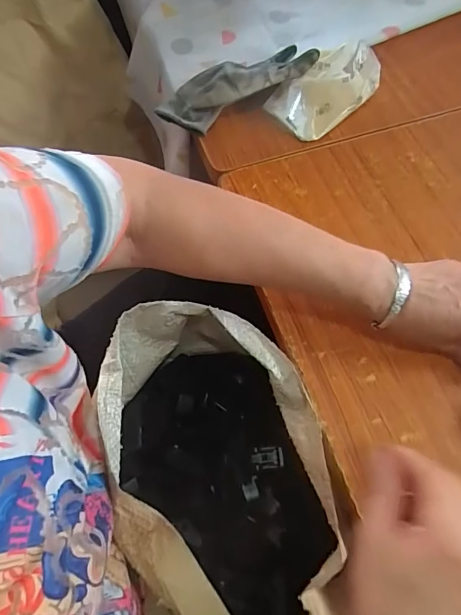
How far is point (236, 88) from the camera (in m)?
0.528
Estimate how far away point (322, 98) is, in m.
0.504
